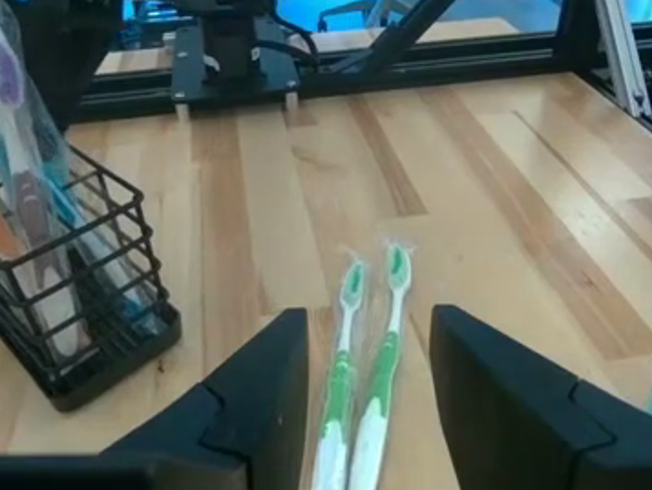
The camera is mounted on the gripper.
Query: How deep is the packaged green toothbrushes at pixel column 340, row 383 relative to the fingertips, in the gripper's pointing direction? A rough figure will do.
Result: It's 0.16 m.
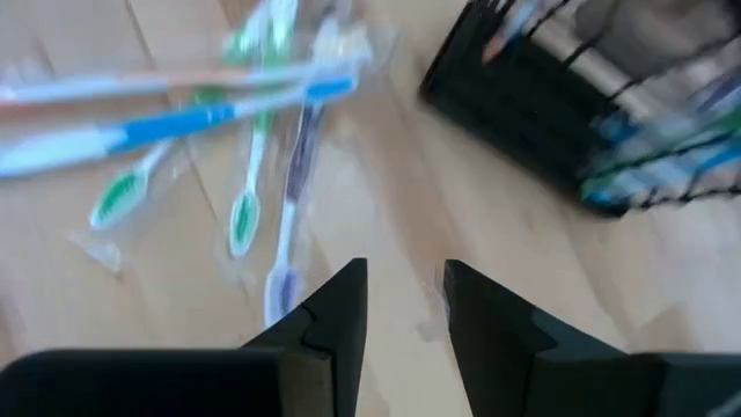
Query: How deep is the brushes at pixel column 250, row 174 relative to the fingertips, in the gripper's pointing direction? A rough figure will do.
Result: It's 0.10 m.
